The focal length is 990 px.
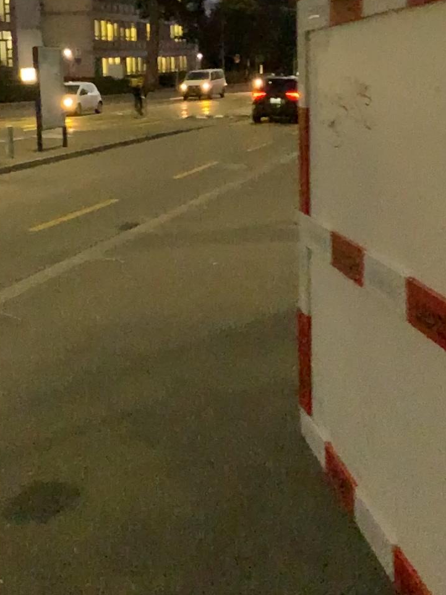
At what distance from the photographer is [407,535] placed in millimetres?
3382

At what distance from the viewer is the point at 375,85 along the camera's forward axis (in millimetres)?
3459

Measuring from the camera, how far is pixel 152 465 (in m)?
4.57

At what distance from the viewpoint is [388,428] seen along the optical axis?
3.55 metres

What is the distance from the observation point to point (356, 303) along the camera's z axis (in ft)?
12.6

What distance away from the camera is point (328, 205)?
13.3 ft

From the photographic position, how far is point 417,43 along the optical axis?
2994mm

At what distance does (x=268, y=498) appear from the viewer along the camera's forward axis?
423 centimetres
